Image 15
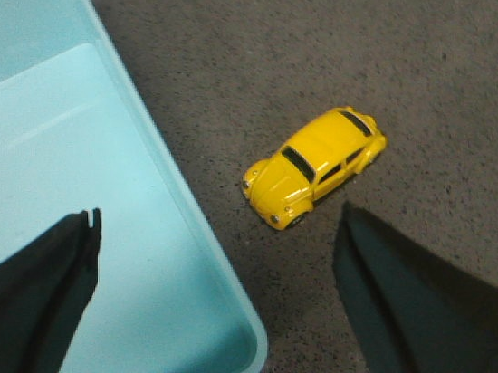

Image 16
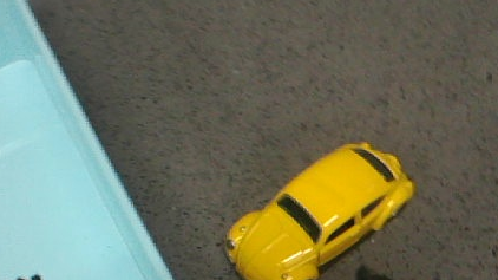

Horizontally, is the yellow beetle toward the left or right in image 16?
Right

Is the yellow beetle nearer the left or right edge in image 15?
Right

